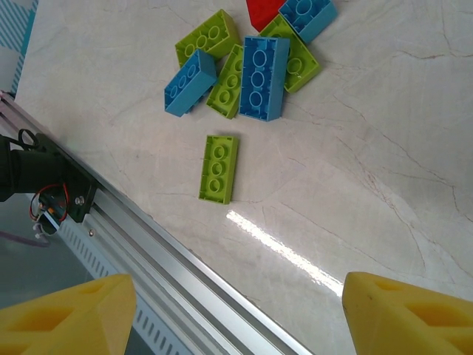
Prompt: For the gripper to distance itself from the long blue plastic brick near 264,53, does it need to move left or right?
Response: left

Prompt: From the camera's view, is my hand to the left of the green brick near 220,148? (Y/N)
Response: N

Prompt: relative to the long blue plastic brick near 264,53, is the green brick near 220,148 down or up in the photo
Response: down

